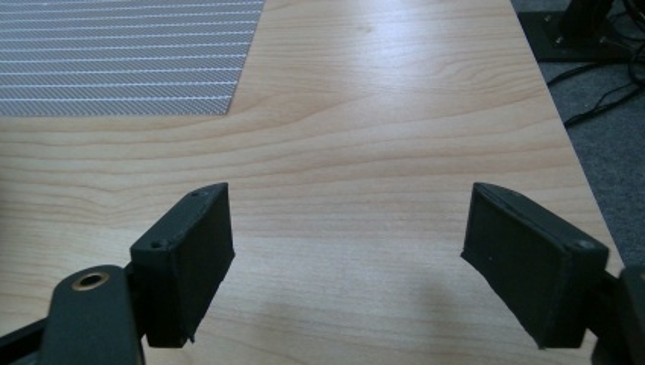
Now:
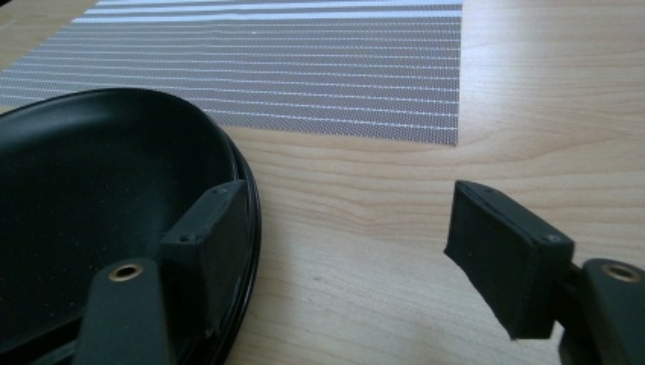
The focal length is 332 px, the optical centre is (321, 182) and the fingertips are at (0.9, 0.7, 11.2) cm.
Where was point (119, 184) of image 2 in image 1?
out of view
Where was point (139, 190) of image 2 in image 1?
out of view
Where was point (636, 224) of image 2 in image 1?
[372, 178]
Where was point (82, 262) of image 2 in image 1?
out of view
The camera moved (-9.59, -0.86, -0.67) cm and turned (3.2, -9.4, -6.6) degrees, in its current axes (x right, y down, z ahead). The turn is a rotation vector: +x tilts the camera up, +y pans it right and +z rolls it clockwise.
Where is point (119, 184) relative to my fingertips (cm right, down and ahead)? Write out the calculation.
In image 1: out of view, so can't triangulate
Depth by eye ≈ 18.8 cm
Right of the camera ≈ -11.6 cm
Down from the camera ≈ 0.2 cm
Offset = (right, down, depth) - fingertips = (-11.6, 0.2, 18.8) - (0.9, 0.7, 11.2) = (-12.5, -0.5, 7.6) cm
Would closing now pinch that exact spot? no
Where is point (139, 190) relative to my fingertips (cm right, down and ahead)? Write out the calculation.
In image 1: out of view, so can't triangulate
Depth by eye ≈ 18.4 cm
Right of the camera = (x - centre x) * depth / focal length = (139 - 321) * 18.4 / 332 = -10.1 cm
Down from the camera = (y - centre y) * depth / focal length = (190 - 182) * 18.4 / 332 = 0.4 cm
Offset = (right, down, depth) - fingertips = (-10.1, 0.4, 18.4) - (0.9, 0.7, 11.2) = (-11.0, -0.3, 7.2) cm
Would closing now pinch that exact spot? no
